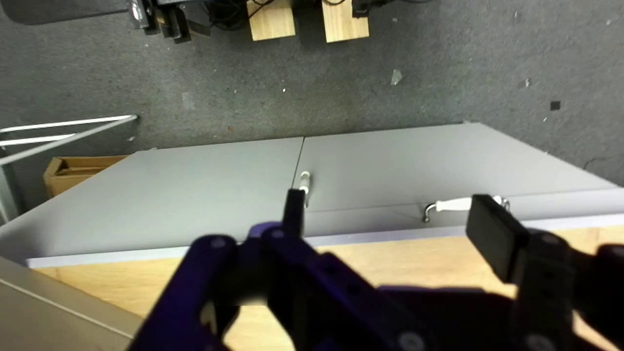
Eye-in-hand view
What distance is point (x=216, y=330) from the camera at, in centimeters? About 9.6 centimeters from the camera.
Can you see whether point (x=197, y=261) or point (x=366, y=319) is farther from the camera? Point (x=197, y=261), it's more distant.
quick q: point (x=324, y=257) farther from cam than point (x=165, y=333)? yes
